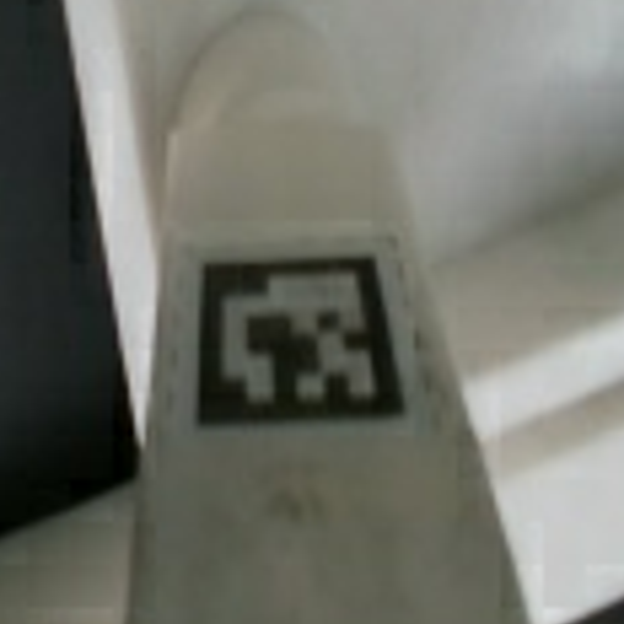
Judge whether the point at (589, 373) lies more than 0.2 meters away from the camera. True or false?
False.
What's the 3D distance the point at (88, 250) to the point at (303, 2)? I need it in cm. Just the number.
4.6
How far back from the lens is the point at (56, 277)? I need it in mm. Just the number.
150
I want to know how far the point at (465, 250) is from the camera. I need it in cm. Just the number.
16.3
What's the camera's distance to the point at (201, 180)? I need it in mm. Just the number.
101
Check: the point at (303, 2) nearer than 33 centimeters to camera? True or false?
True.
